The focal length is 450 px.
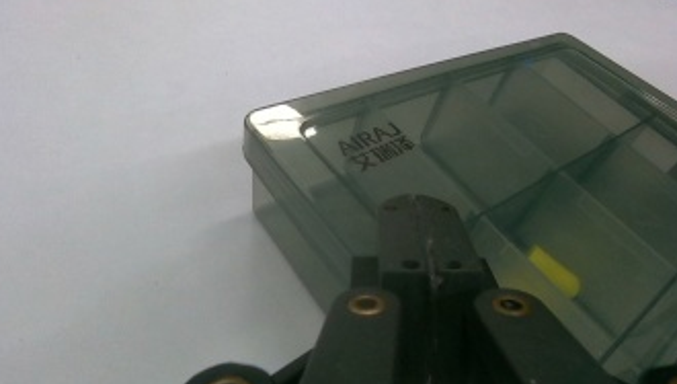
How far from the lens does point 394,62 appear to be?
0.897 feet

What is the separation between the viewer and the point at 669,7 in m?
0.46

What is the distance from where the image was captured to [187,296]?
0.496 feet

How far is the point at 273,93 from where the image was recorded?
0.23 metres

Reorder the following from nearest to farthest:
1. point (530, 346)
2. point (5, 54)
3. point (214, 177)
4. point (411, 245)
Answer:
point (530, 346), point (411, 245), point (214, 177), point (5, 54)

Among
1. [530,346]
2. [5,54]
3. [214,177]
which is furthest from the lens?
[5,54]

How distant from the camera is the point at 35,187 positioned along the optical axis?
169 millimetres

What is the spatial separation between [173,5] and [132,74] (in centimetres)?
7.0

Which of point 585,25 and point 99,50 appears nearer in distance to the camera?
point 99,50

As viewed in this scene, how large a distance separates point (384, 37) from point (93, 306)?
22.7 cm

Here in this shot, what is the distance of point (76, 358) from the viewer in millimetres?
133

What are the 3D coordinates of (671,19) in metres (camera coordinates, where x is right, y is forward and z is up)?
(0.341, 0.435, 0.177)

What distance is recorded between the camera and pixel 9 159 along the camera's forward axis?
6.90 inches

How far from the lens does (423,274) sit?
0.08 metres

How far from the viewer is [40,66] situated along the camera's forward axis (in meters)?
0.21

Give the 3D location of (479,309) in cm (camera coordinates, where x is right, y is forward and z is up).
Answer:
(2.2, 6.8, -1.8)

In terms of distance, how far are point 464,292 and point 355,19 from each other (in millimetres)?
259

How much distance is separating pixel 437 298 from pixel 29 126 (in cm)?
18.5

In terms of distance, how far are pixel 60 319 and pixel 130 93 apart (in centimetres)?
11.0

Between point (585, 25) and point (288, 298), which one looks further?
point (585, 25)

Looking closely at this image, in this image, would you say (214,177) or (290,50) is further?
(290,50)

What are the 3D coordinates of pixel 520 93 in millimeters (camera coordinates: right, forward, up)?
(86, 206, 47)

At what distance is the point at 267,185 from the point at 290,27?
0.534 feet
